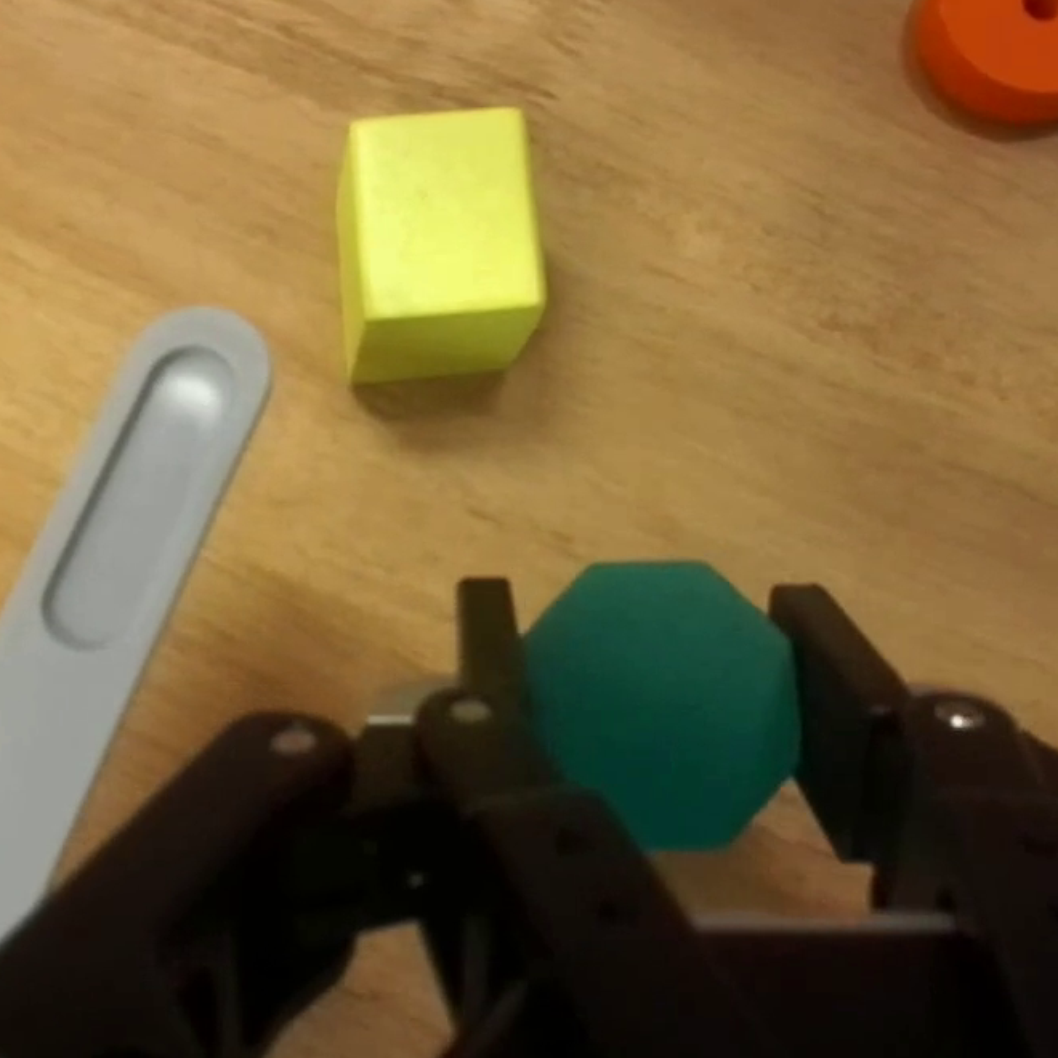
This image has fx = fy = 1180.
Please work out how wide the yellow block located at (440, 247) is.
3 cm.
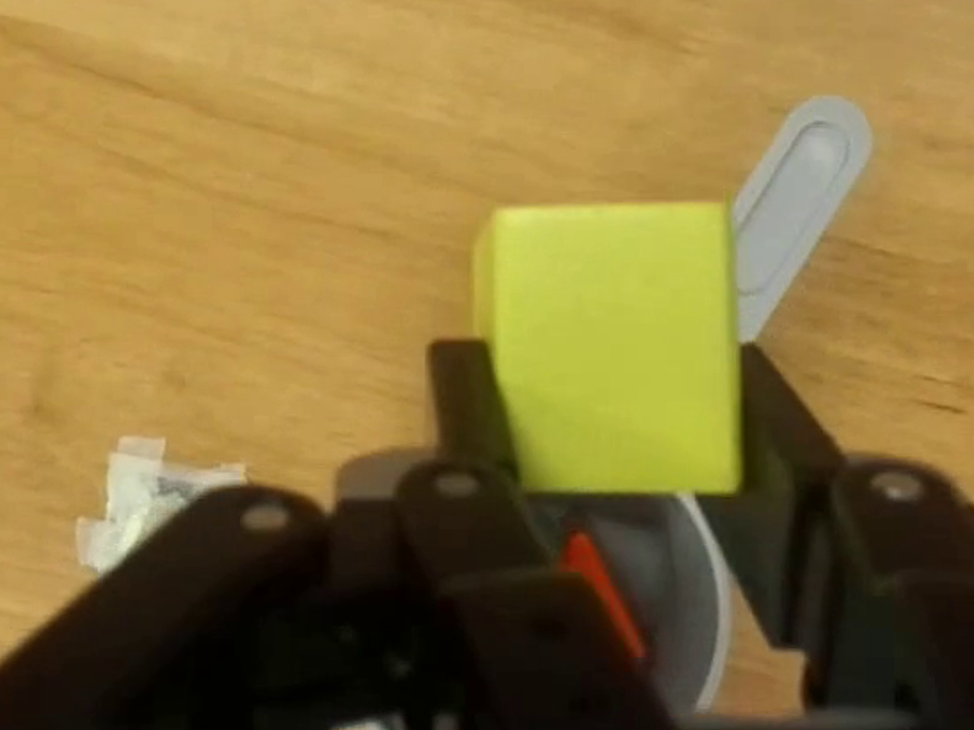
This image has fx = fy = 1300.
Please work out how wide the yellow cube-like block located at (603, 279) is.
3 cm.
